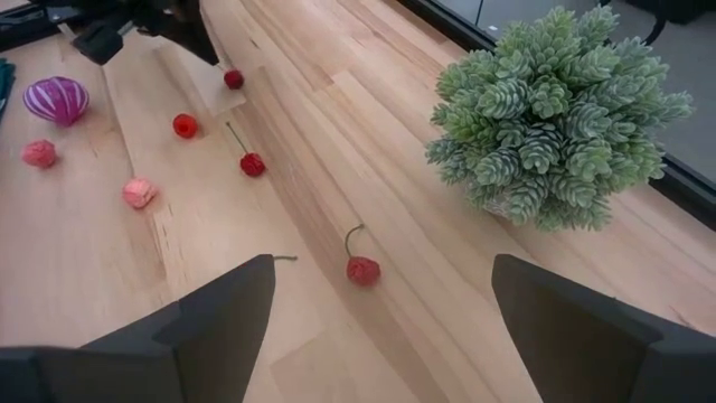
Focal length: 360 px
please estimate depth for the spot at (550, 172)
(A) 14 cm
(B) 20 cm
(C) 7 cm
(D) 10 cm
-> B
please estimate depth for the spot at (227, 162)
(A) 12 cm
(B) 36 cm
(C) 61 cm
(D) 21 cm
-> B
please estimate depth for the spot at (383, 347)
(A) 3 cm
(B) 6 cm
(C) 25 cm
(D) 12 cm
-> C
